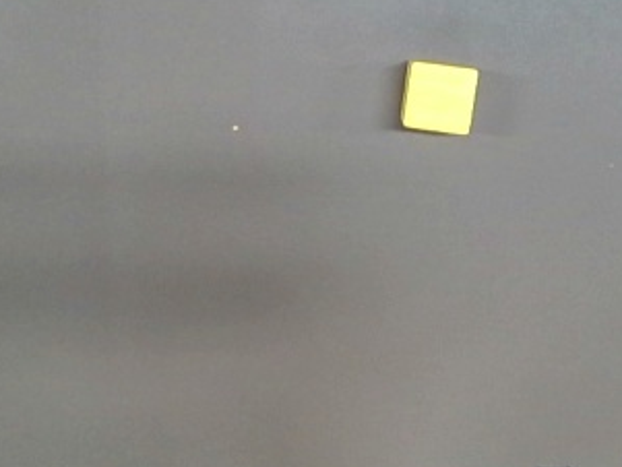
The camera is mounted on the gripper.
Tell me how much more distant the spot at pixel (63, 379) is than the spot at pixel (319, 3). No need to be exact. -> around 9cm
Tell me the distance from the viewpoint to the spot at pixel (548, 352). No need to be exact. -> around 67cm
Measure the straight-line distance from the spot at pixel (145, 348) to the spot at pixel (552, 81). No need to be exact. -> around 40cm
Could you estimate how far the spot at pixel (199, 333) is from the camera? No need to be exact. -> around 69cm
